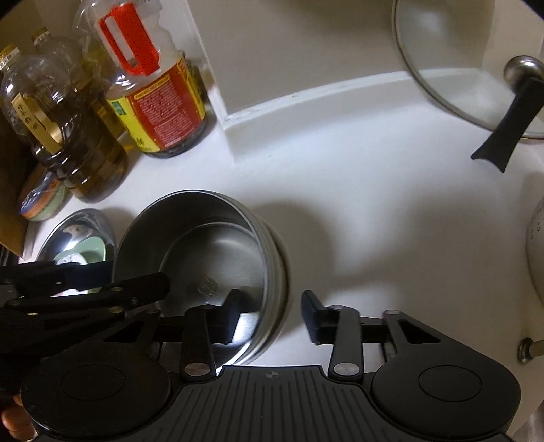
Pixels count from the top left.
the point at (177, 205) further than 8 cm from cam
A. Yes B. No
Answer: A
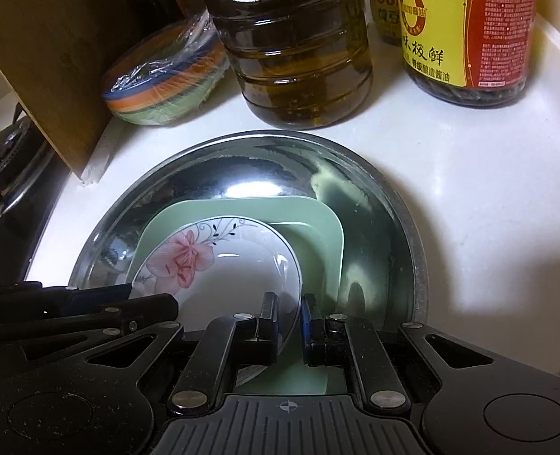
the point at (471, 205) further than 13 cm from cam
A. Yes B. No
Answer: A
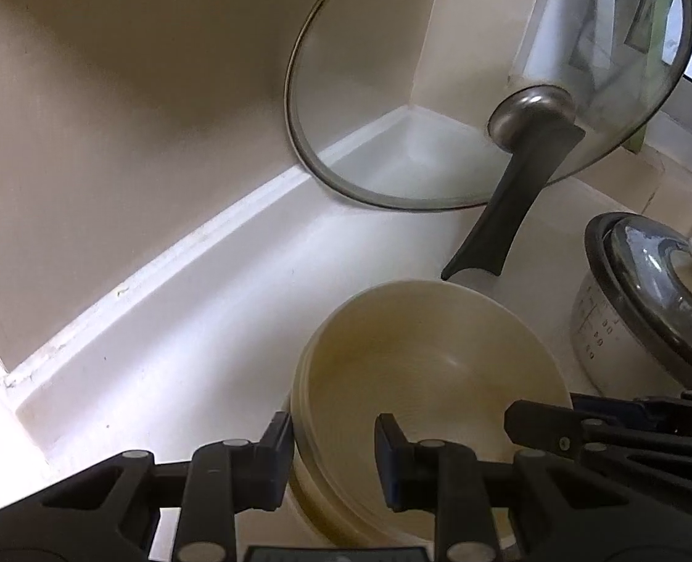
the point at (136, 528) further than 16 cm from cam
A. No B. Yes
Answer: A
